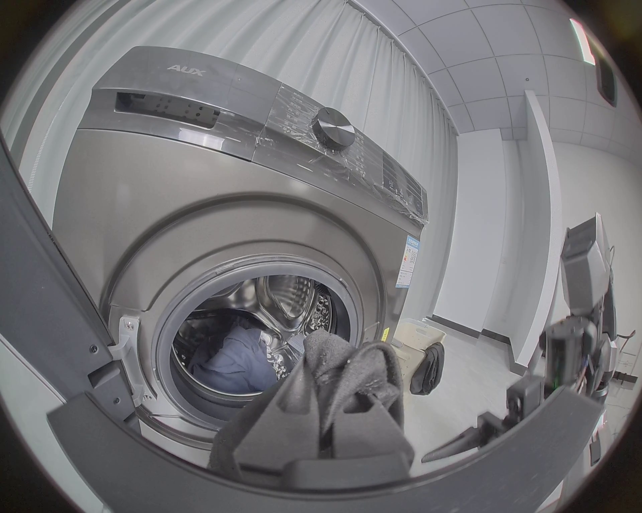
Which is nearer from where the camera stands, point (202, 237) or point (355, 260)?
point (202, 237)

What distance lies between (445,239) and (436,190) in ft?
2.237

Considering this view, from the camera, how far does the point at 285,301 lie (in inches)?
21.97

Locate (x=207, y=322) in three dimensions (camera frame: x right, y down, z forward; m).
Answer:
(-0.333, 0.196, 0.431)

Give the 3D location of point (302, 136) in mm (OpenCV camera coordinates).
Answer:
(-22, -138, 173)

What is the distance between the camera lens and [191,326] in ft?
1.332

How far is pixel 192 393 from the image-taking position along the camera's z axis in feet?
0.618

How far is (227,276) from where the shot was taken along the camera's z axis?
0.555ft

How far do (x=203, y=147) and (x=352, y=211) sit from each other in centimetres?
19.8

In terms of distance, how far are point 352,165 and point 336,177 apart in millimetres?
31

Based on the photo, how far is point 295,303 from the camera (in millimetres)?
587

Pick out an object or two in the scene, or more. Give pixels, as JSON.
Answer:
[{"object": "grey cloth", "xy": [353, 367]}]

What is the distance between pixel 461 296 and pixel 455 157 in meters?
1.965

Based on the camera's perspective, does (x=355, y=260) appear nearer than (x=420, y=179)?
Yes

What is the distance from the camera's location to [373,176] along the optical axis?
0.244 metres

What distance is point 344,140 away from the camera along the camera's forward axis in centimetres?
19.2

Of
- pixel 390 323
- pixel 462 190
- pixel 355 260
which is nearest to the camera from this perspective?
pixel 355 260

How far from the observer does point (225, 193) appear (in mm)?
153
